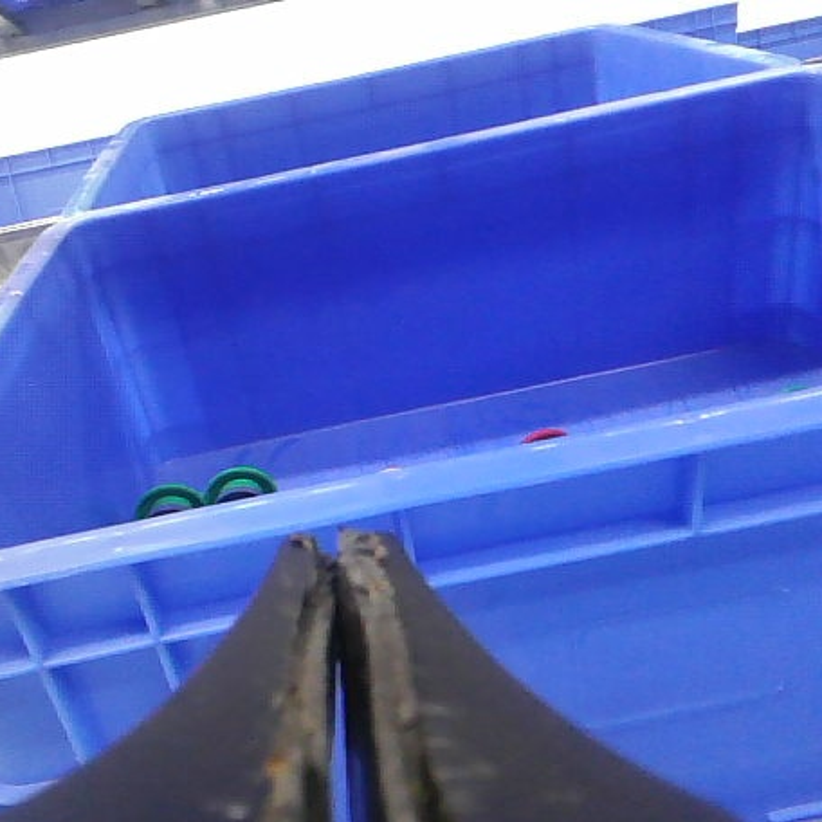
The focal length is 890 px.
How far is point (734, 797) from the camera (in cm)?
27.4
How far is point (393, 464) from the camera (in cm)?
50.1
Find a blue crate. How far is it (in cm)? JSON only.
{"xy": [213, 145], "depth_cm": 76.8}
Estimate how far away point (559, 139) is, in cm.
47.6
